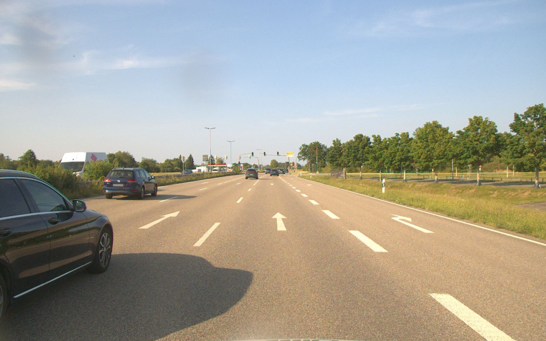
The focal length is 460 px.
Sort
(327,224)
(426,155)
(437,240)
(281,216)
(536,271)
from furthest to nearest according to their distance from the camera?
(426,155) → (281,216) → (327,224) → (437,240) → (536,271)

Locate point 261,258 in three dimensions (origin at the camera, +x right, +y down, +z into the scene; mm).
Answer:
(-200, 1425, 7881)

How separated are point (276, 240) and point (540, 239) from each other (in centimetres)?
594

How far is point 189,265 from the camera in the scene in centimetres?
732

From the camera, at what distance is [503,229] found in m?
12.3

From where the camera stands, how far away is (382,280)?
20.9 ft

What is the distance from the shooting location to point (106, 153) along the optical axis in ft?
128

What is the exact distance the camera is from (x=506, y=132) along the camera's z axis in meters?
48.2

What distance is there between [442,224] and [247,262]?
25.0 ft

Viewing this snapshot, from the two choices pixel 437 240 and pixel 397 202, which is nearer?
pixel 437 240

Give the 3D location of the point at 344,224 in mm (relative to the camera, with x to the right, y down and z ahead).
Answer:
(1972, 1424, 12838)

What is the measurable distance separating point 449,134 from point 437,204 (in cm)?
4728

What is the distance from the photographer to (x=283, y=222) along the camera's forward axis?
43.4 feet

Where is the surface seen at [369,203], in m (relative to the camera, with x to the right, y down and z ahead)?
(4.38, 1.43, 21.12)

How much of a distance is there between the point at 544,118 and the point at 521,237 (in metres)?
42.3

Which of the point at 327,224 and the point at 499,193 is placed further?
the point at 499,193

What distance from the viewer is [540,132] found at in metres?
45.2

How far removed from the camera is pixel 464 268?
7252 millimetres

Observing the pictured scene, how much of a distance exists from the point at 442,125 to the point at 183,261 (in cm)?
6169

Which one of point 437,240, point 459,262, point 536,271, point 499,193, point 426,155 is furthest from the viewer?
point 426,155

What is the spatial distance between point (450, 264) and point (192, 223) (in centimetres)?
725

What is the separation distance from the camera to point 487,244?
9672 mm

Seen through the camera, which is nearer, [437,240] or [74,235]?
[74,235]
